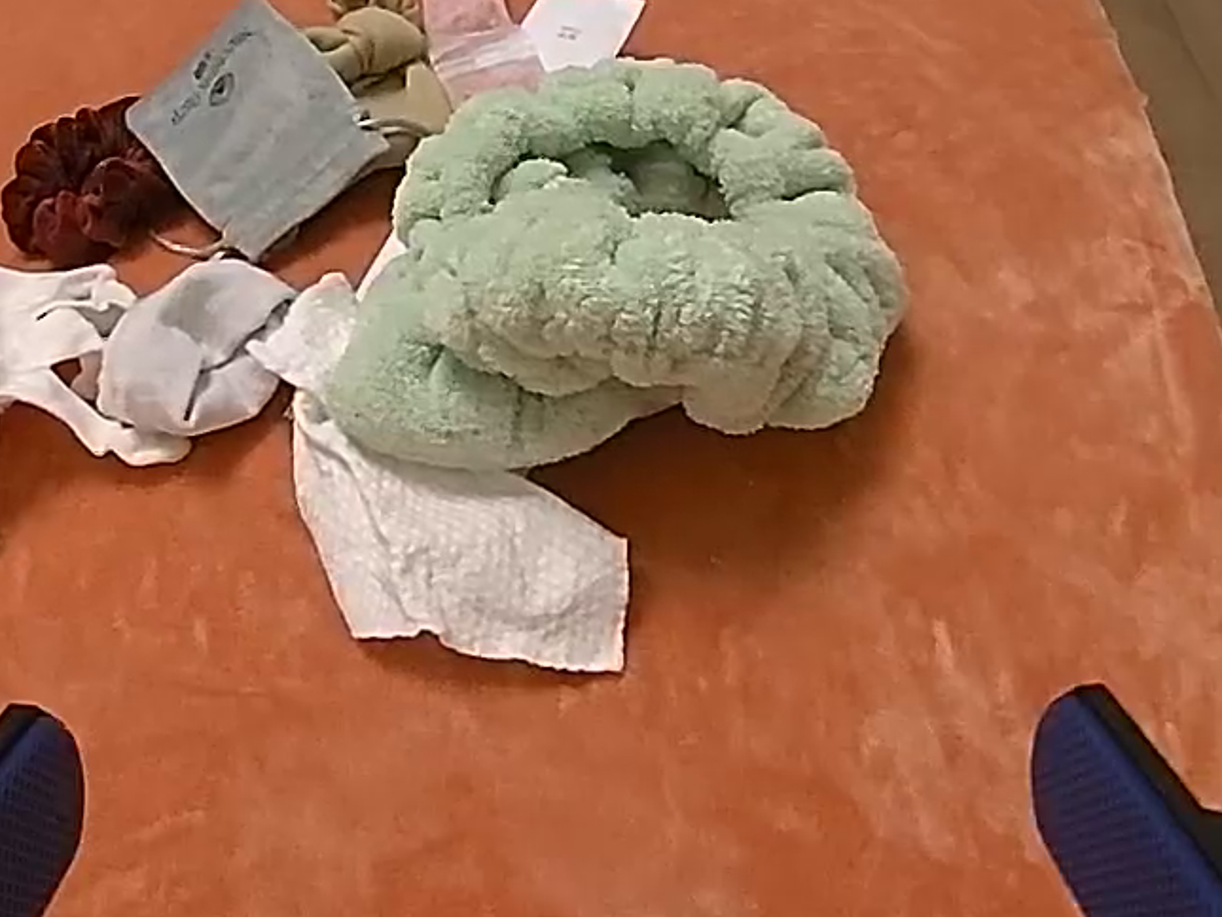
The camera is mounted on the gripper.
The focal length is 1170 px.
Operator: If the green fluffy headband and the grey packet at (x=254, y=125) exchange spots in this image, where does the green fluffy headband sit relative to the grey packet at (x=254, y=125), right or left?
Robot: left
Operator: If you numbered the white tissue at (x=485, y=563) and the grey packet at (x=254, y=125) from right to left, which would get number 1: the grey packet at (x=254, y=125) or the white tissue?
Robot: the white tissue
Operator: With pixel rows counted downward from the top edge, which has the smaller row number, the grey packet at (x=254, y=125) or the white tissue?
Robot: the grey packet
Operator: In standard image coordinates, where y grows downward, which of the white tissue or the grey packet at (x=254, y=125) has the larger y value?
Robot: the white tissue
Operator: Would it be incorrect to say the grey packet at (x=254, y=125) sits farther from the lens than the green fluffy headband?
Robot: no
